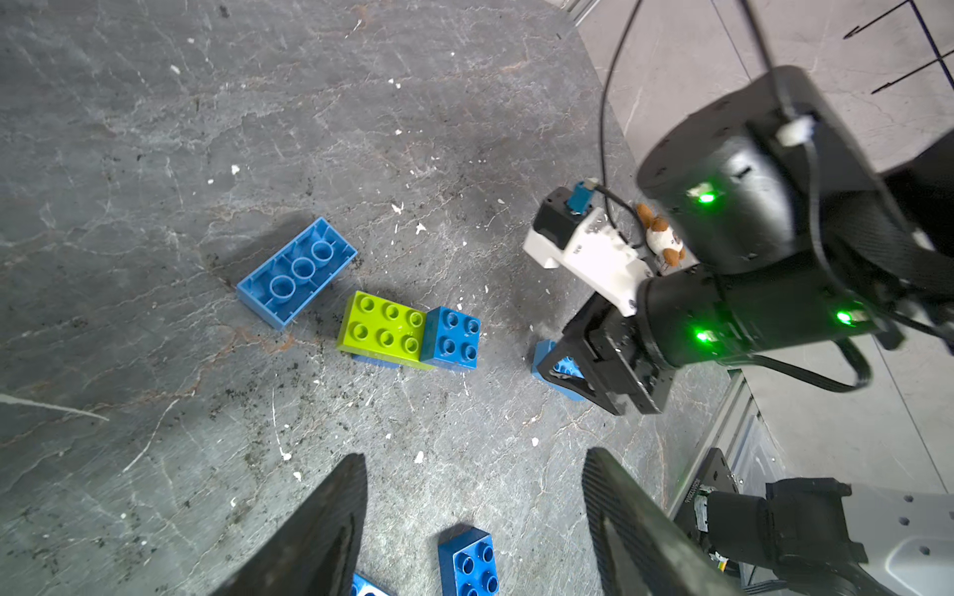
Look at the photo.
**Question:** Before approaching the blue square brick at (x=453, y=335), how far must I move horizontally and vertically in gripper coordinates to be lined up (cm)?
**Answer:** left by 1 cm, down by 3 cm

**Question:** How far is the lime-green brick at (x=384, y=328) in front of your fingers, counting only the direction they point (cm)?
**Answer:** 11 cm

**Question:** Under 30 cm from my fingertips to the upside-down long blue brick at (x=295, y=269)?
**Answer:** yes

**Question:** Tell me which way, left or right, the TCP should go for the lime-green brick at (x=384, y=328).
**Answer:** left

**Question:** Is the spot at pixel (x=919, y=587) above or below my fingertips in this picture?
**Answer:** below

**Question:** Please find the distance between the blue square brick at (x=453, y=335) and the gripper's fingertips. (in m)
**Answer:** 0.12 m

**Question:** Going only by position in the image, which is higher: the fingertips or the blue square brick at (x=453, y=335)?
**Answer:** the blue square brick at (x=453, y=335)

